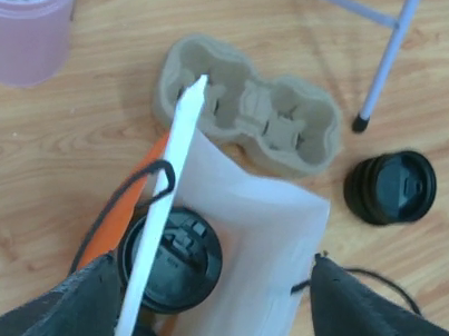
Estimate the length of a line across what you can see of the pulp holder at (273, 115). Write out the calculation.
Physical size ≈ 21.5 cm
Edges: (163, 70), (338, 147)
Apparent size = sqrt((338 - 163)^2 + (147 - 70)^2) = 191 px
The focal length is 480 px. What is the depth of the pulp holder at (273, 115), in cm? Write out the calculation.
Depth = focal length * physical size / apparent size = 480 * 21.5 / 191 = 54.0 cm
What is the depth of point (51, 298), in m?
0.101
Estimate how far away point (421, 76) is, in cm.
72.5
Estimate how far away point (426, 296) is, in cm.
65.7
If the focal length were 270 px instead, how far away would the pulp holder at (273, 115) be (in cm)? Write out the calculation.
Depth = focal length * physical size / apparent size = 270 * 21.5 / 191 = 30.4 cm
